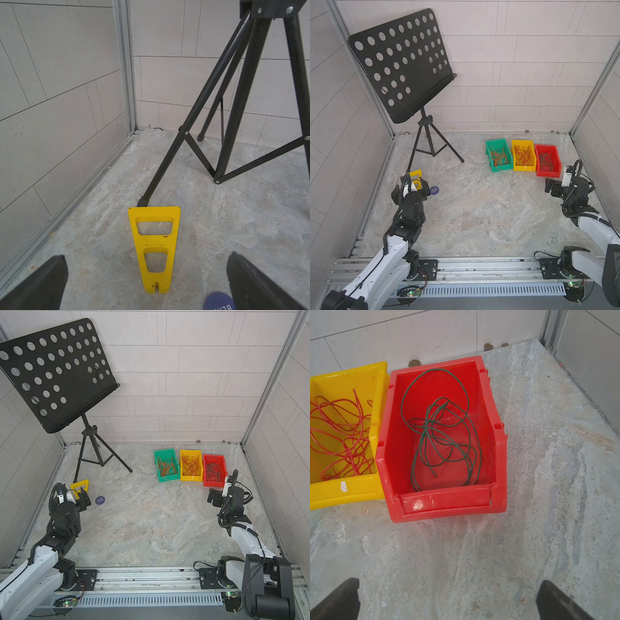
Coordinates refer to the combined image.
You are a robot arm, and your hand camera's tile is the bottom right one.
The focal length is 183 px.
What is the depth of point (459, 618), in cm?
17.4
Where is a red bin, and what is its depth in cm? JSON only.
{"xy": [447, 503], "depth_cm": 19.1}
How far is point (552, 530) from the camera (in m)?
0.201
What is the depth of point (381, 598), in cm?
19.2
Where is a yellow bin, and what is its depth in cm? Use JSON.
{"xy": [339, 494], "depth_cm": 21.8}
